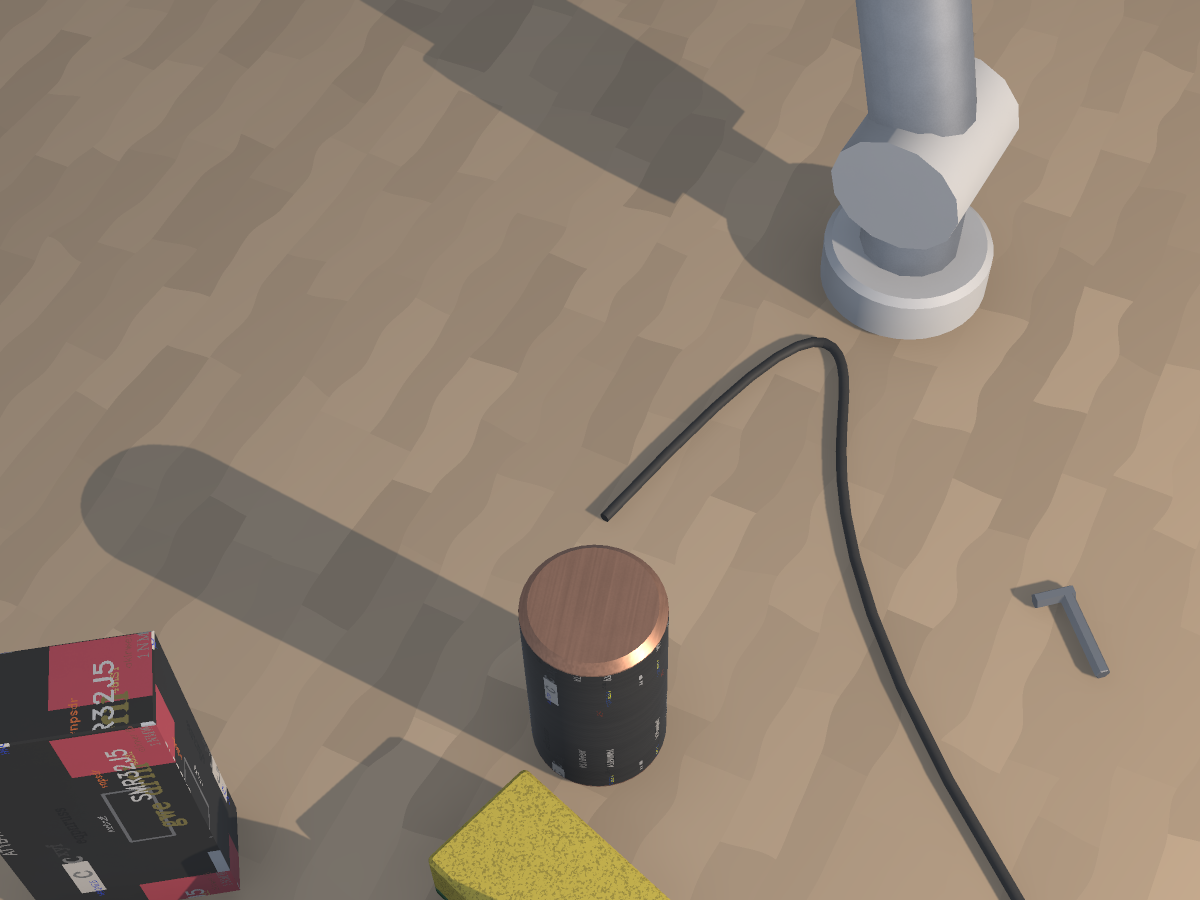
Find the distance between the hex key located at [1076, 623] and the can located at [596, 663].
27.8 cm

Is it the case that the can located at [596, 663] is closer to the camera than the hex key located at [1076, 623]?
Yes

what's the real distance point [950, 301] to point [928, 145]
11.3 cm

